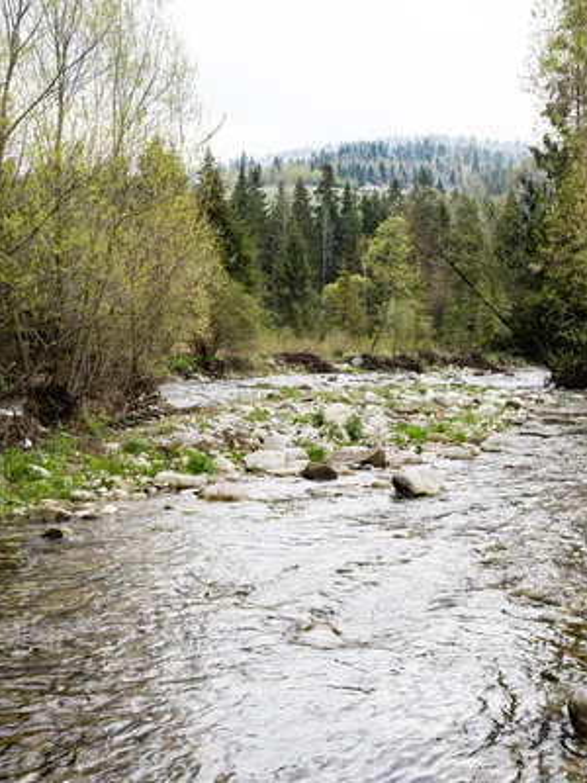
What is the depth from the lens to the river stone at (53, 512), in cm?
759.0
